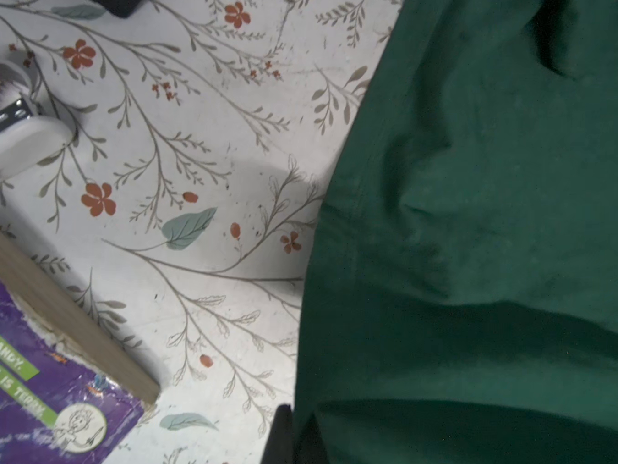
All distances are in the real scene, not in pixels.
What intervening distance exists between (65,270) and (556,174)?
0.285m

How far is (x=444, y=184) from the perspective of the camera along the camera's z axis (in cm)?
17.6

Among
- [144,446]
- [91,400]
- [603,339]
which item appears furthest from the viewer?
[603,339]

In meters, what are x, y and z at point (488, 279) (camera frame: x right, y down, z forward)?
(0.100, 0.025, 0.178)

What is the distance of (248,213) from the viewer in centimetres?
17.8

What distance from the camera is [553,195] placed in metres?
0.190

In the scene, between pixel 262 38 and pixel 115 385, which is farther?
pixel 262 38

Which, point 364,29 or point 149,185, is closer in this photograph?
point 149,185

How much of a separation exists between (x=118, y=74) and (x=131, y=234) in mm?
84

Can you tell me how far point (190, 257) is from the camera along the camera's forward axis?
0.565ft

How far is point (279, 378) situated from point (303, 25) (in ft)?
0.640

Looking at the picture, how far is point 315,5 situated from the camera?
0.191 meters

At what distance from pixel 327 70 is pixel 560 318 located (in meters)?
0.191

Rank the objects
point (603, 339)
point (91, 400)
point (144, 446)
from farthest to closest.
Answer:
point (603, 339), point (144, 446), point (91, 400)

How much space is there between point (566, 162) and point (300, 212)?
15.9 centimetres

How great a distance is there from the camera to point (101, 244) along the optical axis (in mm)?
165

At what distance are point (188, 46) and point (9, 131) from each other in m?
0.098

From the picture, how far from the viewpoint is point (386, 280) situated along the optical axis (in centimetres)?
17.6

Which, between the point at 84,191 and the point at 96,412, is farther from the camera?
the point at 84,191

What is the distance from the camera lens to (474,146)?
183 millimetres

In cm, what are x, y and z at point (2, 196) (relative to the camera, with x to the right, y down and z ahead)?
(-16.6, -1.8, 15.9)

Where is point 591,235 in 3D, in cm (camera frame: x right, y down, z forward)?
(16.6, 0.2, 19.2)

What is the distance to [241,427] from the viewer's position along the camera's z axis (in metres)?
0.171
